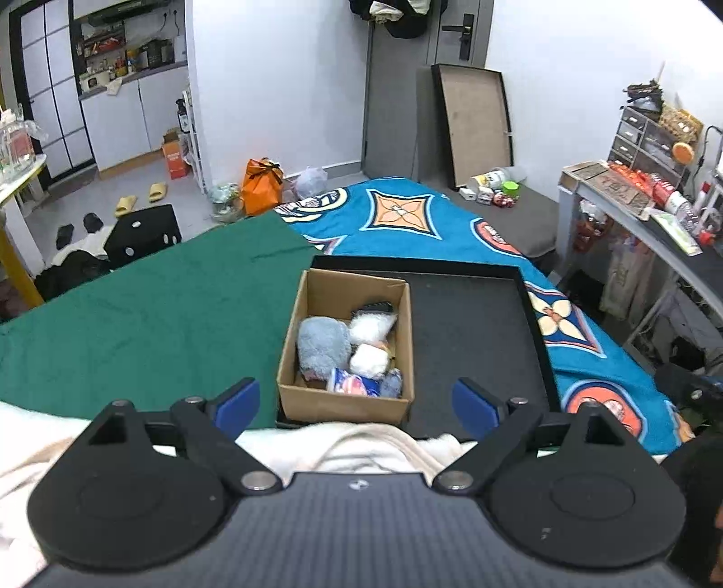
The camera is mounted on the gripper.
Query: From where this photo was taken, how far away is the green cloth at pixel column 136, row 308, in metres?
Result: 0.545
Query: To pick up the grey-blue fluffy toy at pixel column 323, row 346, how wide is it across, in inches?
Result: 2.6
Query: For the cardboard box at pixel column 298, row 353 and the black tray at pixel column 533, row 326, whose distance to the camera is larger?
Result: black tray
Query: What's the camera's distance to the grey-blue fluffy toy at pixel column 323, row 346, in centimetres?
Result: 40.5
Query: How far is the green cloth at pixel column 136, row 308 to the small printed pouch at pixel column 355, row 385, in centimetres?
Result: 45.6
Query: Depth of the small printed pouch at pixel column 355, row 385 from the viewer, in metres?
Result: 0.394
